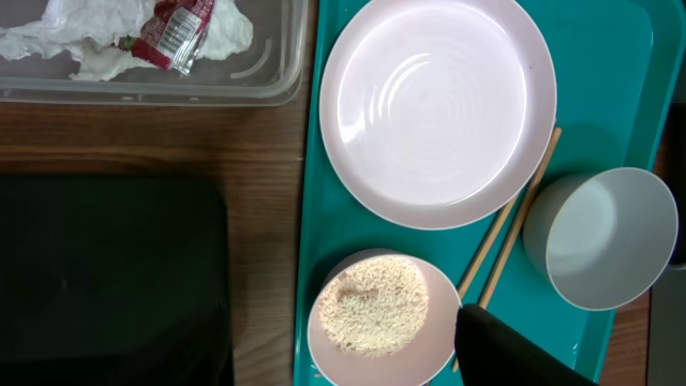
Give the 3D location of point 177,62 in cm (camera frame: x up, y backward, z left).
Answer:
(8.8, -23.2, 11.2)

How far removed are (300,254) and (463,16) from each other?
0.221 meters

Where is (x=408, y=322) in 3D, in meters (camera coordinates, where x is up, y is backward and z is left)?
(-0.110, -0.298, -0.055)

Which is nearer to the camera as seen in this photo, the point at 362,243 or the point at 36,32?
the point at 36,32

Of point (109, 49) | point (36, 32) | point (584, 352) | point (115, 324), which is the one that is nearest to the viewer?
point (36, 32)

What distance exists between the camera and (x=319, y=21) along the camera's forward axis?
24.5 centimetres

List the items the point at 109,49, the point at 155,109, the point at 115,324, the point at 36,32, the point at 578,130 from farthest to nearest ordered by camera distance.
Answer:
the point at 578,130 > the point at 115,324 > the point at 155,109 > the point at 109,49 > the point at 36,32

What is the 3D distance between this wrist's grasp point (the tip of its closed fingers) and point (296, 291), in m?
0.211

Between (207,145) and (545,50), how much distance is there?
26.5cm

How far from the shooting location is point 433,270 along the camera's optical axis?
0.894ft

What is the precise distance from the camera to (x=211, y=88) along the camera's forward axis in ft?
0.820

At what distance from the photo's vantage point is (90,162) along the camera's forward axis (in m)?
0.253

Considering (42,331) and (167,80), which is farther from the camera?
(42,331)

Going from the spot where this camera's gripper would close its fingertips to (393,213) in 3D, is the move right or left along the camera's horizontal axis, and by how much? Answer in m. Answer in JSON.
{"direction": "right", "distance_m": 0.041}

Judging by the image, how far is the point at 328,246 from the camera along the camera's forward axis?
11.44 inches

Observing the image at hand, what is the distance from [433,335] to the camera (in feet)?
0.952

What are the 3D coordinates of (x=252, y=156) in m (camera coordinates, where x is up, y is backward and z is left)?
(0.029, -0.269, 0.071)

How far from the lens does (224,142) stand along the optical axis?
0.264 meters

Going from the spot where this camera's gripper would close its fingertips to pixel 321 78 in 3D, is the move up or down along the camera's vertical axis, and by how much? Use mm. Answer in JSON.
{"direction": "up", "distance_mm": 117}

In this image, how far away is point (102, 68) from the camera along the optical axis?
22.6 centimetres

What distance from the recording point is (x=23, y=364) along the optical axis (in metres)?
0.272

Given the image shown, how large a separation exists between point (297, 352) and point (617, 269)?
0.293m

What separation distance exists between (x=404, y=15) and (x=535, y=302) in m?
0.284

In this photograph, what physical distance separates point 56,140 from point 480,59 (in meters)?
0.322

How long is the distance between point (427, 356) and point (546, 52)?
0.845 ft

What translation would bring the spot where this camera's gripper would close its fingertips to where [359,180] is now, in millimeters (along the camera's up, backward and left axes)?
(44, -178, -13)

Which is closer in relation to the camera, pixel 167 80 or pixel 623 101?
pixel 167 80
